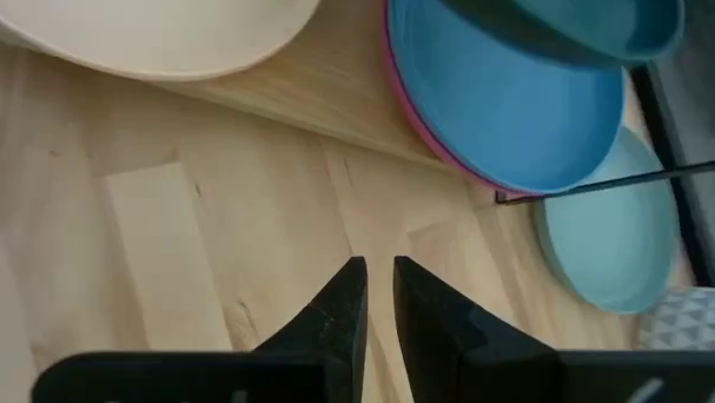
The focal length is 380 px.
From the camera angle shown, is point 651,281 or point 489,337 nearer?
point 489,337

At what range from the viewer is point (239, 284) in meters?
0.228

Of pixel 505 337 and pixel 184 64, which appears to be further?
pixel 184 64

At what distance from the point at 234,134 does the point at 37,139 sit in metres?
0.103

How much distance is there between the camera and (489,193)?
323 mm

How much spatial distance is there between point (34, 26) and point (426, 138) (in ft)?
0.626

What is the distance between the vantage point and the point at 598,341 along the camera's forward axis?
1.154 ft

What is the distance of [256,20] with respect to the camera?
0.204 metres

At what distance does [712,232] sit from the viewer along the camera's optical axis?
42.9 centimetres

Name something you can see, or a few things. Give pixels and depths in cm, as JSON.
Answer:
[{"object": "magenta plate", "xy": [445, 156], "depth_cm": 22.3}]

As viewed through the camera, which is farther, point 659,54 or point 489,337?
point 659,54

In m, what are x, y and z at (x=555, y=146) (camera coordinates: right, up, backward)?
(0.134, 0.037, -0.261)

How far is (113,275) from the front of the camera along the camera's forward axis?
201mm

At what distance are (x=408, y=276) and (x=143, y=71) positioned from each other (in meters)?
0.154

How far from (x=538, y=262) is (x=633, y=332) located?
0.138 m

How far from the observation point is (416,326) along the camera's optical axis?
8.3 centimetres

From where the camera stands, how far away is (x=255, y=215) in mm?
238

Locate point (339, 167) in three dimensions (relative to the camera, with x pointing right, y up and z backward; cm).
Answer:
(-1.3, 2.4, -26.8)
